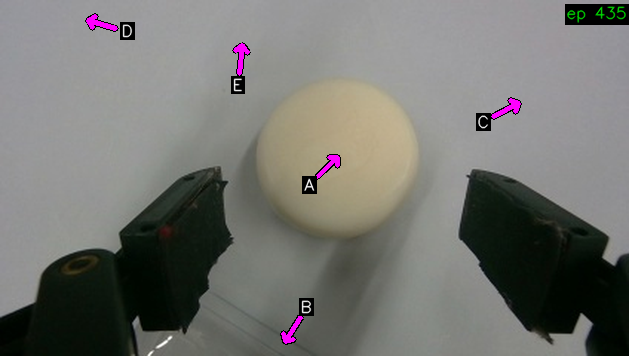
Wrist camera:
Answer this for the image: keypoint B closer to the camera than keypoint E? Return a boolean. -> True
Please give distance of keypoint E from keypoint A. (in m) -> 0.097
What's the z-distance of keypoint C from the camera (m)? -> 0.160
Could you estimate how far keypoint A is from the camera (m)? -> 0.123
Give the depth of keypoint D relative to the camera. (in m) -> 0.185
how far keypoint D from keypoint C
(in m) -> 0.241
